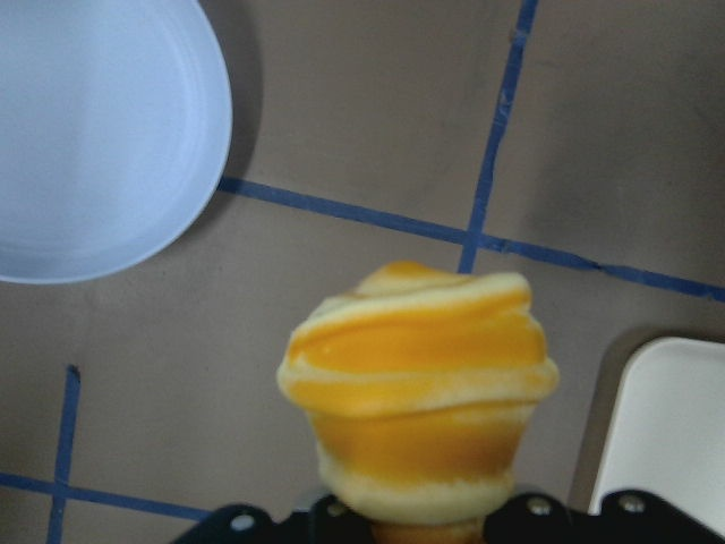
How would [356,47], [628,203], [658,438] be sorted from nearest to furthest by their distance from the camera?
[356,47]
[628,203]
[658,438]

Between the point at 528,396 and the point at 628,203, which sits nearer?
the point at 528,396

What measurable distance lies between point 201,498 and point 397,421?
1.078 ft

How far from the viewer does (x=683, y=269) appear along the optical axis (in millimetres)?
369

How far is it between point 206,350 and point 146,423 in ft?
0.23

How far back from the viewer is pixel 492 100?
342mm

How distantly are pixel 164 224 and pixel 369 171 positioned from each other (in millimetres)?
138

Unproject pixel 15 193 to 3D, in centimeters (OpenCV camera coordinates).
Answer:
(-22.1, -4.7, 32.6)

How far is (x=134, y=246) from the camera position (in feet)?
1.10

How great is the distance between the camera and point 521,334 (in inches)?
4.82

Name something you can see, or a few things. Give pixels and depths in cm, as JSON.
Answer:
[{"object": "bread", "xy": [419, 384], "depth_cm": 11.3}, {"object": "plate", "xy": [102, 136], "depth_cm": 33.1}]

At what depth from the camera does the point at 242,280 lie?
35.5cm

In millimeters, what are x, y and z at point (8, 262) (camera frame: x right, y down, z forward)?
(-226, -4, 326)

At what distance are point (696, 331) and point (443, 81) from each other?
0.836 feet

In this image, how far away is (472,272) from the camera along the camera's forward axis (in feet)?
1.19

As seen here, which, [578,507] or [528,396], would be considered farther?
[578,507]

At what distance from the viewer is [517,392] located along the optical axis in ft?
0.39

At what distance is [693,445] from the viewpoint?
39.2 cm
